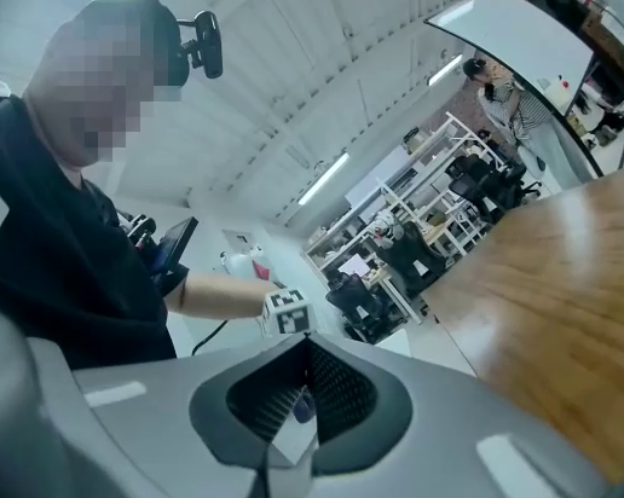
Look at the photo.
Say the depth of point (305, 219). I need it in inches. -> Approximately 157.3 in.
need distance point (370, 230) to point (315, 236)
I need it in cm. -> 170.1 cm or so.
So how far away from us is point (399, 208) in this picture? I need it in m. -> 2.948 m from the camera.
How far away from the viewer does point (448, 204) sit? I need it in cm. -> 239.0 cm, roughly.
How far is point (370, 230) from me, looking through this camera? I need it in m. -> It's roughly 1.772 m from the lens.
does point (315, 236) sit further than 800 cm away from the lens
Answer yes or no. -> no
